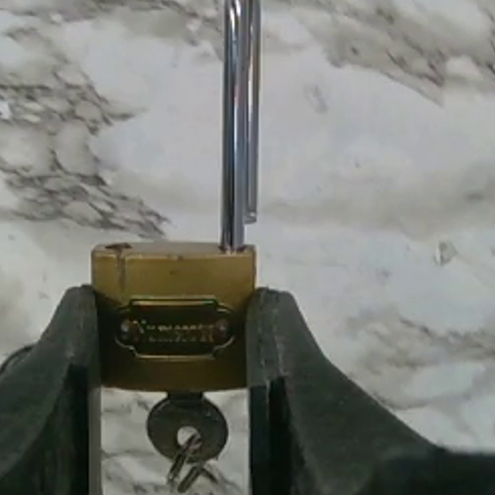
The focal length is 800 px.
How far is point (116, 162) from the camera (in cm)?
31.6
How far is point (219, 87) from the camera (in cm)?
32.4
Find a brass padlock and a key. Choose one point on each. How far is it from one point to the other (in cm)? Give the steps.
Brass padlock: at (172, 304), depth ≈ 14.1 cm
Key: at (184, 431), depth ≈ 15.2 cm
Offset across the image ≈ 2.6 cm
Depth offset = 15.2 − 14.1 = 1.1 cm
Distance = √(offset across the image² + depth offset²) = √(2.6² + 1.1²) = 2.8 cm
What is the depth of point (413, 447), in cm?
7.7
